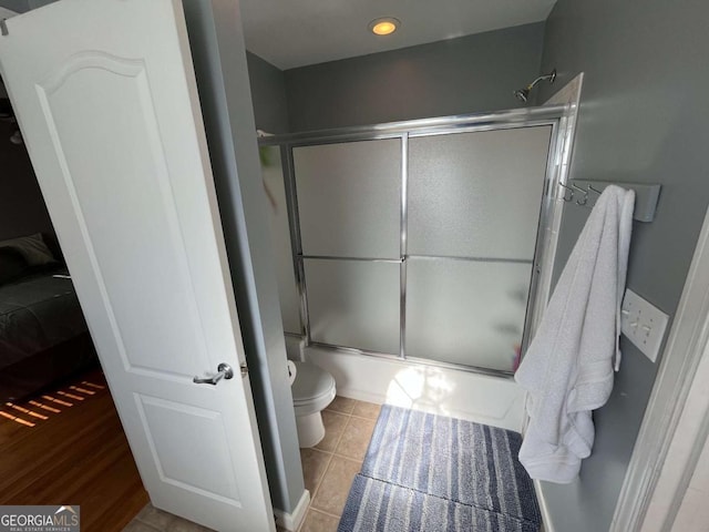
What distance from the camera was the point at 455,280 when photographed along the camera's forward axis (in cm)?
185

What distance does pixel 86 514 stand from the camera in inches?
57.4

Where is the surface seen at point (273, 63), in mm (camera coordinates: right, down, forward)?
(-594, -1476, 2168)

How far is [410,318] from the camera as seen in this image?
203cm

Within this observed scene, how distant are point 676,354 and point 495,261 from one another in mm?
1148

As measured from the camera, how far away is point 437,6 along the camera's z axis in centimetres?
156

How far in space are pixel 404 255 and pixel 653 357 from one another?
1.29 metres

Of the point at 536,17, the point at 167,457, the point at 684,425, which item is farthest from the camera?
the point at 536,17

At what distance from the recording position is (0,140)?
3.15 meters

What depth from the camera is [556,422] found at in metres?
0.92

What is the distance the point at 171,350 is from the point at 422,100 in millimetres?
2135

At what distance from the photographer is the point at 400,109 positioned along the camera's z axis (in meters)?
2.16

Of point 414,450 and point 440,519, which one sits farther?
point 414,450

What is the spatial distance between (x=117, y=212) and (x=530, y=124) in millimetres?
1785

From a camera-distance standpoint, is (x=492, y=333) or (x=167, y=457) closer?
(x=167, y=457)

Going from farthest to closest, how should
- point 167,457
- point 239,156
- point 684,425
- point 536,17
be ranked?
point 536,17, point 167,457, point 239,156, point 684,425

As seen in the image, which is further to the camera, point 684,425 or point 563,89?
point 563,89

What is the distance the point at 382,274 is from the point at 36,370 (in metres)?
2.69

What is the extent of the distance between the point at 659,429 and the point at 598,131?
92 centimetres

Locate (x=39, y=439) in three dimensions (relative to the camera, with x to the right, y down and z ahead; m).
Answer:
(-2.02, 1.11, 1.90)

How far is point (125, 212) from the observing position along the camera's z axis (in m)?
0.92

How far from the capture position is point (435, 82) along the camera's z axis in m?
2.03

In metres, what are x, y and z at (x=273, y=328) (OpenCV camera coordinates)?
(-0.30, 0.23, 1.11)
